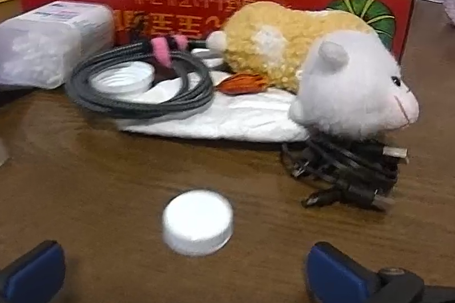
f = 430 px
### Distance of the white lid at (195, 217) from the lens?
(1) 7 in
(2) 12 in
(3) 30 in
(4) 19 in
1

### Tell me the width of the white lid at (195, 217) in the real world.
1 in

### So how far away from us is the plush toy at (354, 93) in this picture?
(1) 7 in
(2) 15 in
1

